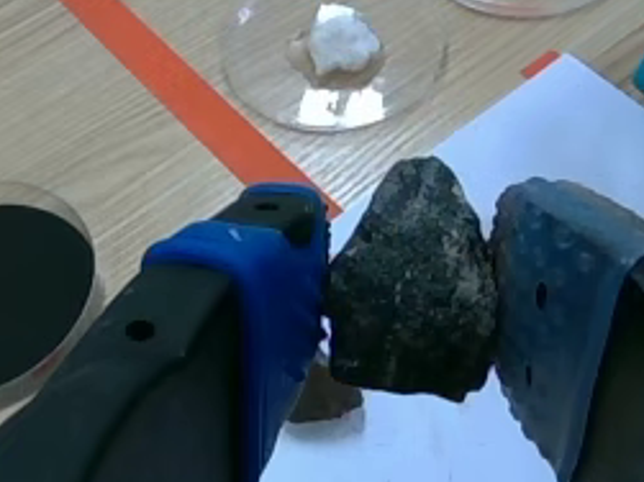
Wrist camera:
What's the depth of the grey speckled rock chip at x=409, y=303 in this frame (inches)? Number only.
5.2
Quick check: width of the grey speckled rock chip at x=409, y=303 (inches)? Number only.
0.9
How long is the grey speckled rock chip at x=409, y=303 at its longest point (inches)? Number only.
1.2
